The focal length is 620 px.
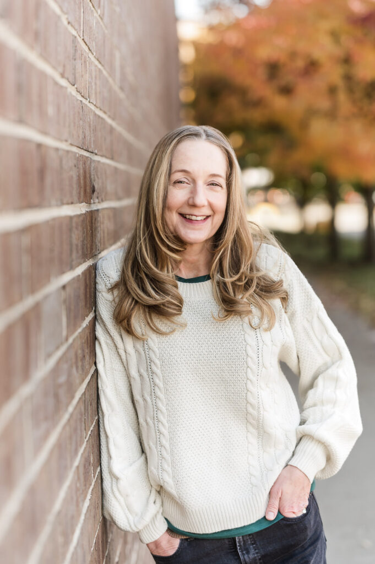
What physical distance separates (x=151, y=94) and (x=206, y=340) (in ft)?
11.9

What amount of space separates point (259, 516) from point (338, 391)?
0.49 meters

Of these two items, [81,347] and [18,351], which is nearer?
[18,351]

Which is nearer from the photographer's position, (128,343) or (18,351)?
(18,351)

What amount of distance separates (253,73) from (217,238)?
365 inches

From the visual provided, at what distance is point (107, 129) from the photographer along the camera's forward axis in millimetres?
2432

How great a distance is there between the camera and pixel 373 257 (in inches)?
730

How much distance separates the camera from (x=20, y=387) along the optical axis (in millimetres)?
1105

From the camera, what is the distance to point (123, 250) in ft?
7.41

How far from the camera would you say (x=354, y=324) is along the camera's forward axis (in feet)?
32.2

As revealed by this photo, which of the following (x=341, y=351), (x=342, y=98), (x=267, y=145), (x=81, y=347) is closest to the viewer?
(x=81, y=347)

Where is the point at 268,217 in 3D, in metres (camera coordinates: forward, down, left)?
(26.44, -2.74, -3.45)

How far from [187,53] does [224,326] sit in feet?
44.4

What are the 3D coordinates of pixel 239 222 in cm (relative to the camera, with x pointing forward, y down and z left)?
(219, -21, -18)

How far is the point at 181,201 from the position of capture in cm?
209

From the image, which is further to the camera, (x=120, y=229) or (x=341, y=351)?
(x=120, y=229)

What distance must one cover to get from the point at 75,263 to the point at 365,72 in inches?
314

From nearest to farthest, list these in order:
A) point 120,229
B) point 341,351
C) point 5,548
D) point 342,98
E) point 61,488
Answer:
1. point 5,548
2. point 61,488
3. point 341,351
4. point 120,229
5. point 342,98

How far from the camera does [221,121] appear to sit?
14625mm

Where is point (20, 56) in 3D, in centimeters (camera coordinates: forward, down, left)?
(110, -40, 30)

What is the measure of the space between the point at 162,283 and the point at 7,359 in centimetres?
111

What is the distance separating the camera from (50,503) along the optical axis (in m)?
1.35

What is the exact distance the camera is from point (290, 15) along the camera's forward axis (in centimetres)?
891
